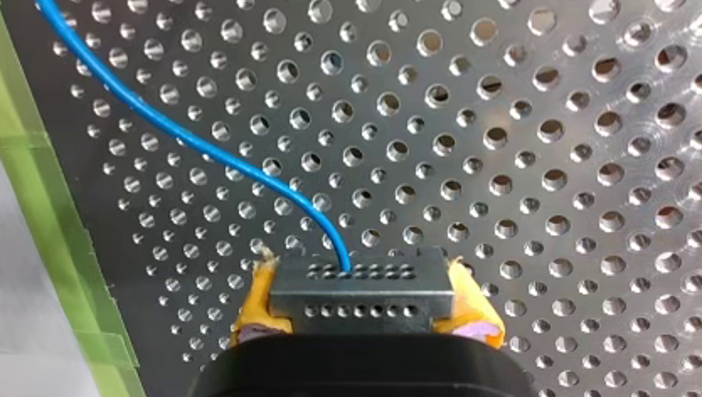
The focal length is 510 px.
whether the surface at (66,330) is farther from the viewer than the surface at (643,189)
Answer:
Yep.
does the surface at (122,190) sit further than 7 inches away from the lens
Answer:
Yep.
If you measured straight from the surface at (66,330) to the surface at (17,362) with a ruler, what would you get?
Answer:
3.1 inches.
